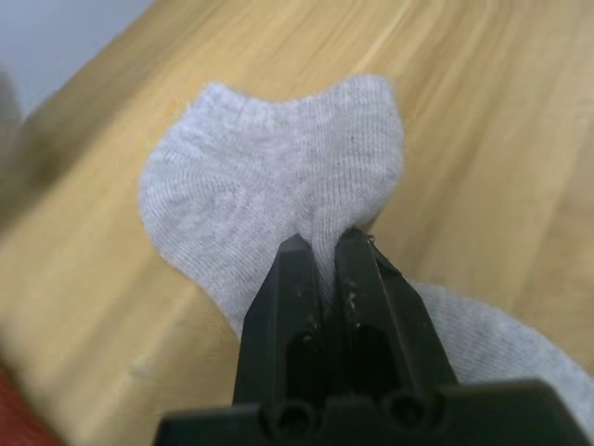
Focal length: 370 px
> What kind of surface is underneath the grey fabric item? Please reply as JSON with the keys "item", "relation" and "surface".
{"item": "grey fabric item", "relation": "above", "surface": "light brown wooden surface"}
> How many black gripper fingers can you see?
There are two black gripper fingers.
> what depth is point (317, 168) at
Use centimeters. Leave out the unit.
10.5
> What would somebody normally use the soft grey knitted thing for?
It is a sock, worn on the foot to keep it warm and comfortable inside a shoe.
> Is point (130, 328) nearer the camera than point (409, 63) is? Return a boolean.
True
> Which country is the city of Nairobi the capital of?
Kenya
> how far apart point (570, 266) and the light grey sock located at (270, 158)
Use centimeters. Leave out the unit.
10.2
